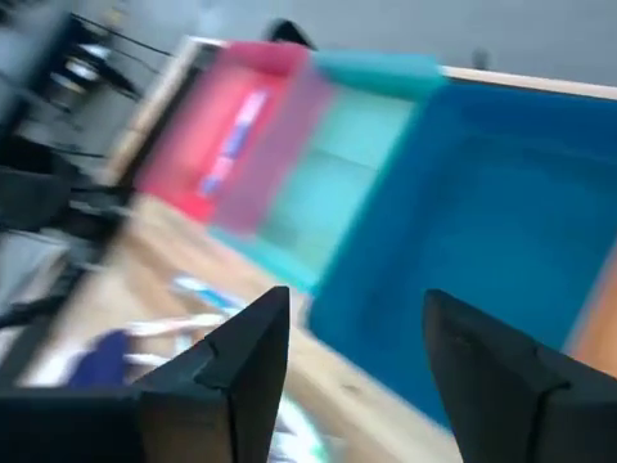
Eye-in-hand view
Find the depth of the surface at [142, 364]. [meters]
About 0.544 m.

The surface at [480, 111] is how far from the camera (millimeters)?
About 380 mm.

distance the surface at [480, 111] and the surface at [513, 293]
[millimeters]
About 168 mm.

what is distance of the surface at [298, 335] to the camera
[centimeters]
About 43.3 cm.

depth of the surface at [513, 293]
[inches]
About 13.2 in.

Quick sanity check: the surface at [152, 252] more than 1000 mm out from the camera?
No.

